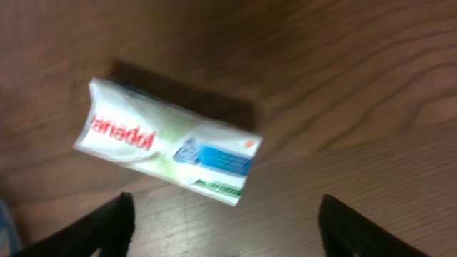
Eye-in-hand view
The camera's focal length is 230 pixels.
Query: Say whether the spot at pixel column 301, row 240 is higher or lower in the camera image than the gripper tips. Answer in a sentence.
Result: The spot at pixel column 301, row 240 is lower in the camera image.
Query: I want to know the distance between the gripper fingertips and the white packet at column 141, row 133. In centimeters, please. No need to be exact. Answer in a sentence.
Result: Distance is 8cm.
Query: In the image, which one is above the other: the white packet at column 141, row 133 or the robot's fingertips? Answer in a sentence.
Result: In the image, the white packet at column 141, row 133 is above the robot's fingertips.
